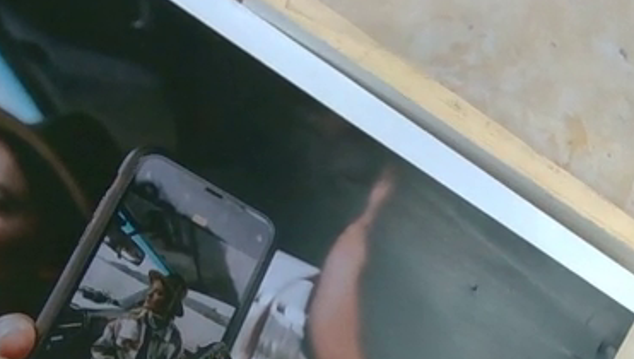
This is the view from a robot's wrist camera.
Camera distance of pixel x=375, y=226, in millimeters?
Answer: 341
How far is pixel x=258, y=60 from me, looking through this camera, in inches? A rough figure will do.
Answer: 13
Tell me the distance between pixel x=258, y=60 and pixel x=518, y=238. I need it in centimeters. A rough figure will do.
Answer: 15
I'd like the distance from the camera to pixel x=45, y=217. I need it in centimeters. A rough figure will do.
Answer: 31
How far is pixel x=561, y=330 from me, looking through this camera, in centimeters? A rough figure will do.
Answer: 35
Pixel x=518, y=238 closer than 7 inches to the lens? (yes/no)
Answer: no
